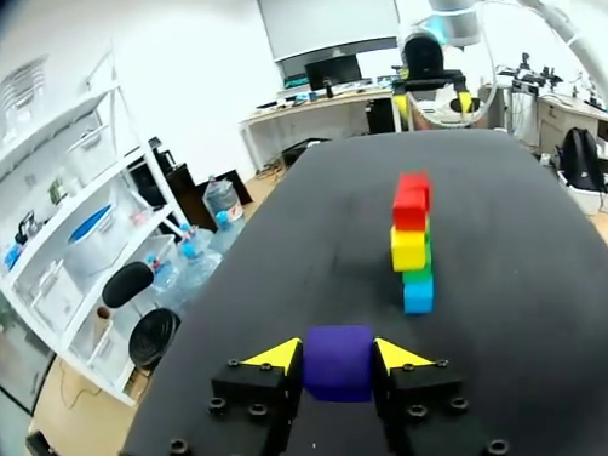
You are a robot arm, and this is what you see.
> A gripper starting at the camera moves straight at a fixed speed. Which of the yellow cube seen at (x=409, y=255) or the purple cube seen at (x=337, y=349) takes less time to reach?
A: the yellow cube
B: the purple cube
B
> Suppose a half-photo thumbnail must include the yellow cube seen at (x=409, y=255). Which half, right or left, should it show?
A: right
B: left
A
